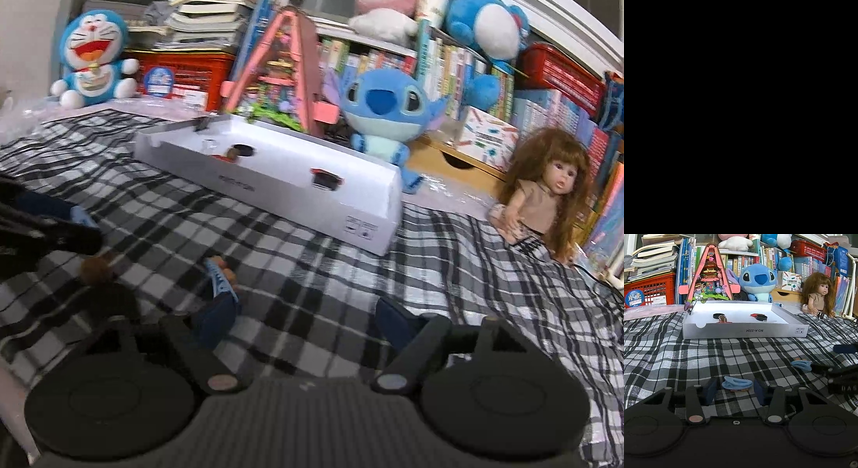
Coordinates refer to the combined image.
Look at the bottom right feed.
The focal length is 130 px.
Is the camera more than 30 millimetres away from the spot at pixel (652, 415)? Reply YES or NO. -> YES.
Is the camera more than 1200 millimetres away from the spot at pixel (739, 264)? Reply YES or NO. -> NO.
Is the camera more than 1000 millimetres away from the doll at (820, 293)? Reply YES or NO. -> NO.
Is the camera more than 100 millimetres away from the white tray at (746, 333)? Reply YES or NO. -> YES.
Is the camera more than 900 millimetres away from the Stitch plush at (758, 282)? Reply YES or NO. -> NO.
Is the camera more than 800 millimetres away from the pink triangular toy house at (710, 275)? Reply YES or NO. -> NO.
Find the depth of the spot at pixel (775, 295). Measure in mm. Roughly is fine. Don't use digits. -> Five hundred eighty-one millimetres.
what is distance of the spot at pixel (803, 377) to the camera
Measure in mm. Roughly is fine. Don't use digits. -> One hundred ninety-two millimetres.
